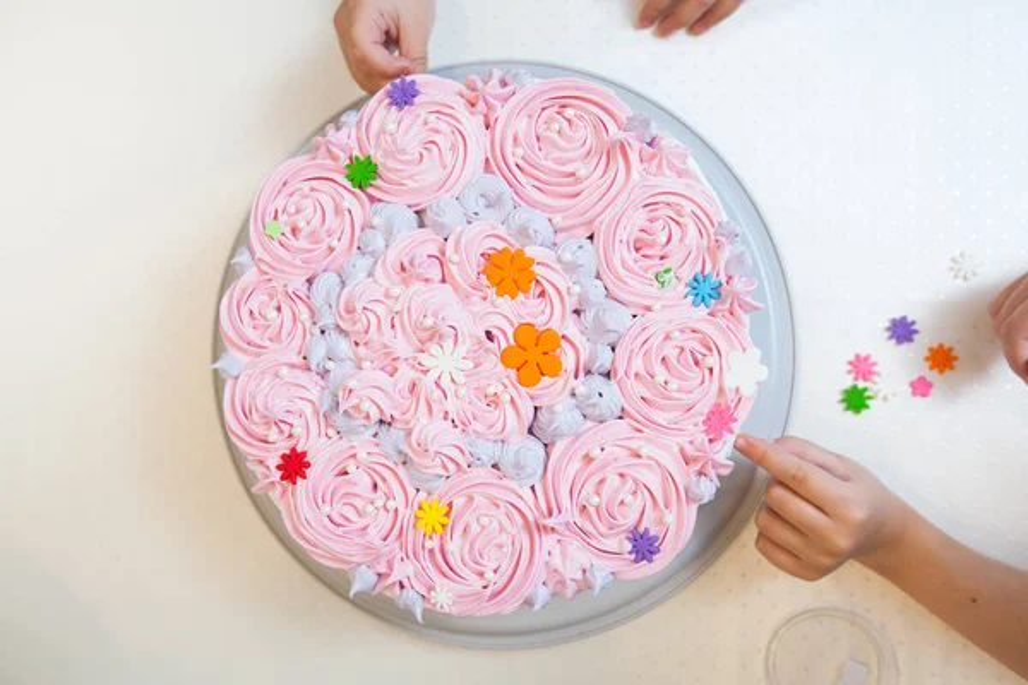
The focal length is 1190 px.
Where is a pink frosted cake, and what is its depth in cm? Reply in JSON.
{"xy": [489, 345], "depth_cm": 66.3}
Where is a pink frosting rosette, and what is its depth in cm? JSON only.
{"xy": [564, 151], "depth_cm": 67.9}
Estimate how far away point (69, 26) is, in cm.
82.3
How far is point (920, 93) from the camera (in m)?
0.773
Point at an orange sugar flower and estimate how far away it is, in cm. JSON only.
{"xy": [533, 355], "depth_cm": 66.0}
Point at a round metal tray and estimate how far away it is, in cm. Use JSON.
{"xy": [711, 514], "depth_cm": 72.6}
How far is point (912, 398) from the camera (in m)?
0.755
